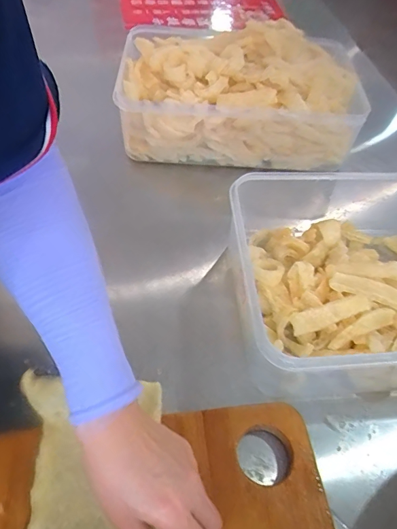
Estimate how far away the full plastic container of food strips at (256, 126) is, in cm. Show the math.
Endpoints: (112, 92), (370, 110)
Real size ≈ 39.3 cm
Apparent size = √((370 − 112)² + (110 − 92)²) = 259 px
Focal length ≈ 410 px
Depth = focal length × real size / apparent size = 410 × 39.3 / 259 = 62.2 cm
